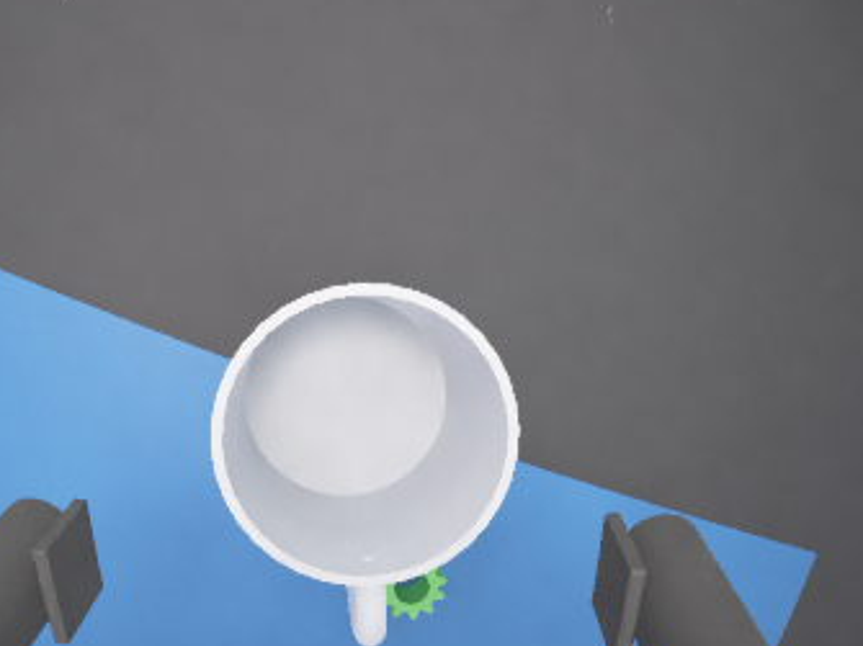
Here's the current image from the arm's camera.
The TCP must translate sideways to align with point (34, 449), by fourteen centimetres left.
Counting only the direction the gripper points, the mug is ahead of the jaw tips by eighteen centimetres.
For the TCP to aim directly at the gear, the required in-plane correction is one centimetre right and twelve centimetres down.
